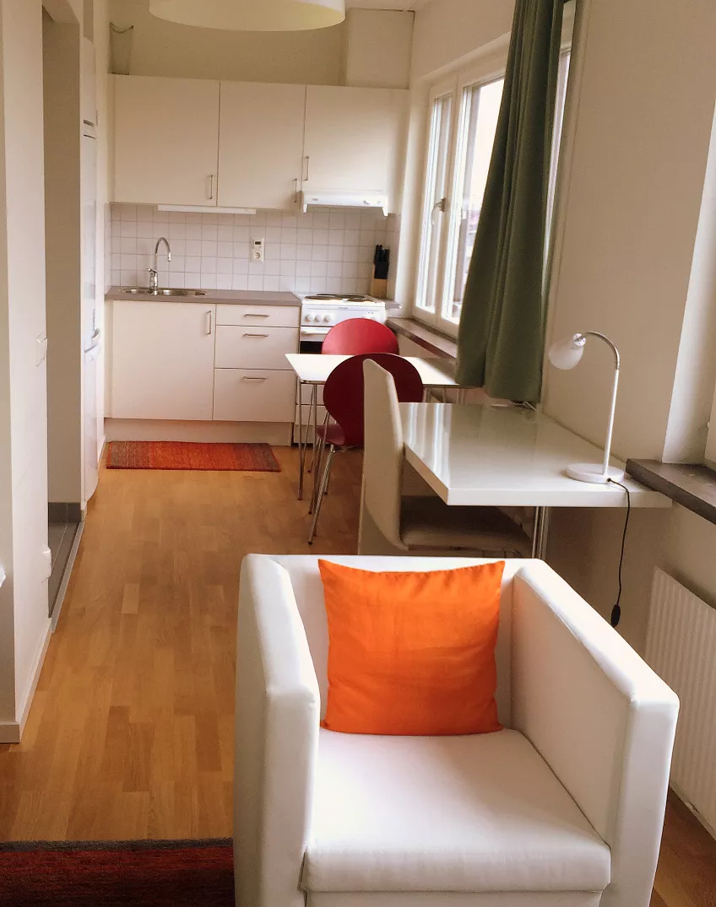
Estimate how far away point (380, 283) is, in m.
6.46
